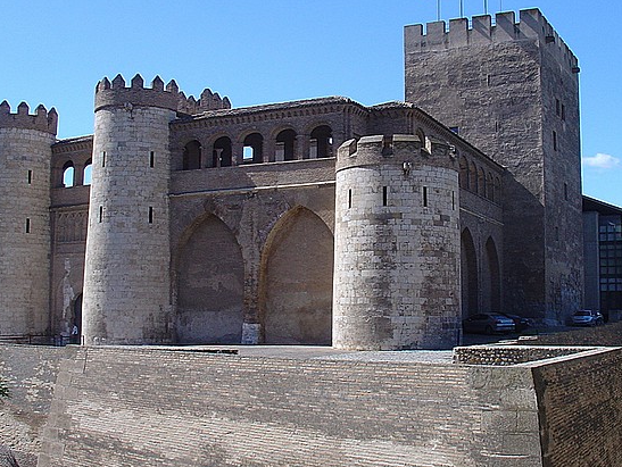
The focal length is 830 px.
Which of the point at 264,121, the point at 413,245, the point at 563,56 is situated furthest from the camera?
the point at 563,56

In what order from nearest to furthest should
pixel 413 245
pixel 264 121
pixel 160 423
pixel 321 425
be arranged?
pixel 321 425
pixel 160 423
pixel 413 245
pixel 264 121

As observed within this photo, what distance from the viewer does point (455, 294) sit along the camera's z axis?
78.5ft

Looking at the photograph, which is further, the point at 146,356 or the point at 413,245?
the point at 413,245

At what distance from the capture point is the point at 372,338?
2312cm

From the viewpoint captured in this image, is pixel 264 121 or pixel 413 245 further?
pixel 264 121

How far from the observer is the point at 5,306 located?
1273 inches

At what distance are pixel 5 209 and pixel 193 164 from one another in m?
8.12

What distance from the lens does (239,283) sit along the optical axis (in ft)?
94.8

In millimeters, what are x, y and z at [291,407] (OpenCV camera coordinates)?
(-363, 3287, 15718)

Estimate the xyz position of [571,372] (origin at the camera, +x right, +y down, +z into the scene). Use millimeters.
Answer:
(4628, 2464, 14688)

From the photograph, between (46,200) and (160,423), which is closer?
(160,423)

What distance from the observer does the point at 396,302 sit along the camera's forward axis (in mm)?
23077

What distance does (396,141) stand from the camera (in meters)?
23.6

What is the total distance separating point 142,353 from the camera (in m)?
19.3

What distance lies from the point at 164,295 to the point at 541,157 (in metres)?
17.5

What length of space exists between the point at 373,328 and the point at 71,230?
1550 cm

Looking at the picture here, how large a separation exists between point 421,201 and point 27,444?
13663 millimetres

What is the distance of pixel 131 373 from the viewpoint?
1940 cm

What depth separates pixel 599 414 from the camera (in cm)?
1575

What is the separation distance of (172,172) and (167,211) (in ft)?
4.84

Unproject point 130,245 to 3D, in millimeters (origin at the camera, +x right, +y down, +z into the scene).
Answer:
(-6306, 433, 29021)

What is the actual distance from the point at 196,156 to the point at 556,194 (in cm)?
1682
